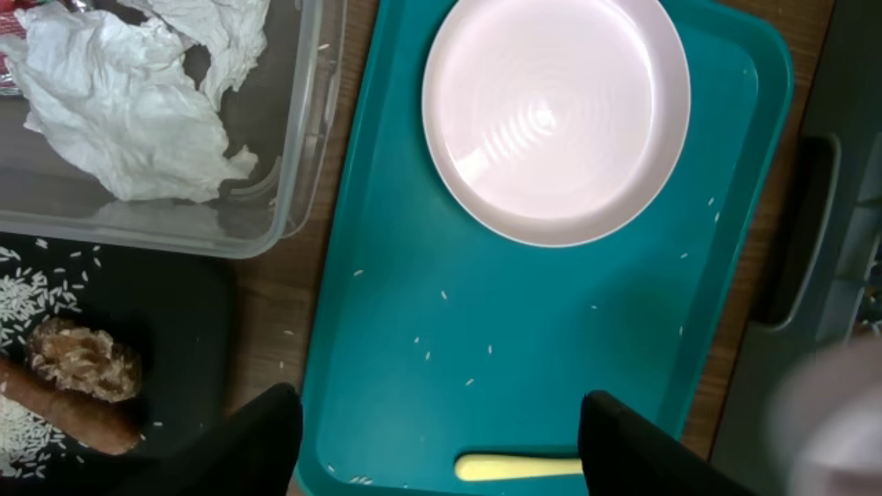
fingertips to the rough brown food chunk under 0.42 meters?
Yes
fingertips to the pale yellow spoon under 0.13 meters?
No
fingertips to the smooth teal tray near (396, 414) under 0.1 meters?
No
